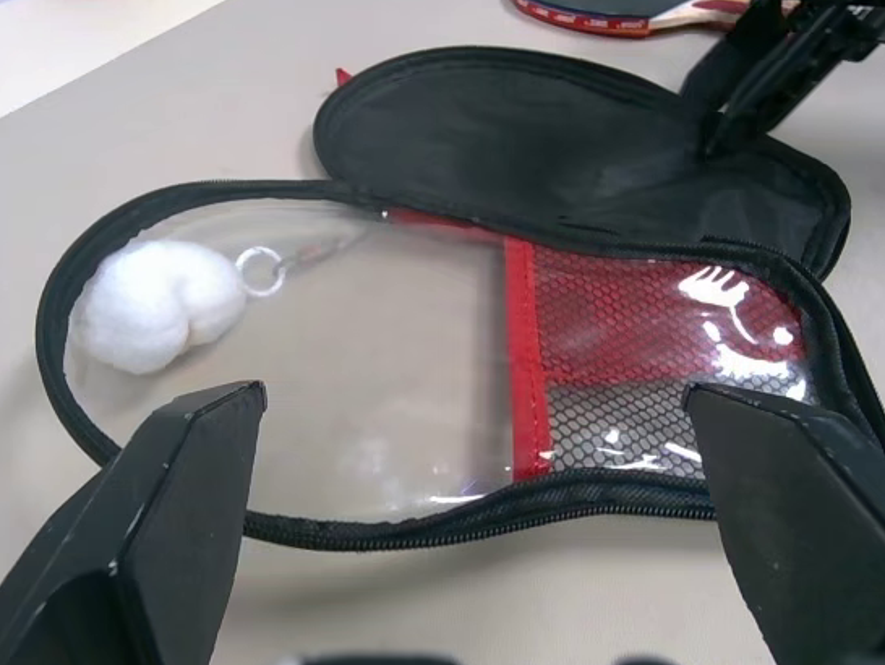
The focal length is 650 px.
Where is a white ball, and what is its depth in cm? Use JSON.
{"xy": [159, 297], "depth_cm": 19.7}
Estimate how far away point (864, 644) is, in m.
0.06
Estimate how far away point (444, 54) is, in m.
0.39
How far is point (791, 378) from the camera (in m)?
0.21
